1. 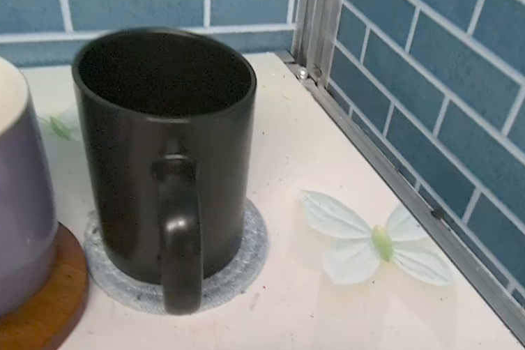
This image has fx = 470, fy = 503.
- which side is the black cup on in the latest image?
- left
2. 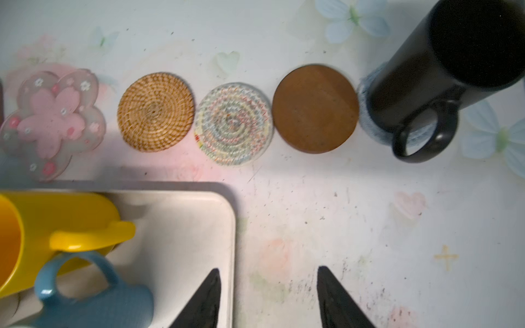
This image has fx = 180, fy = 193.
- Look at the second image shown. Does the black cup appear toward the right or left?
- right
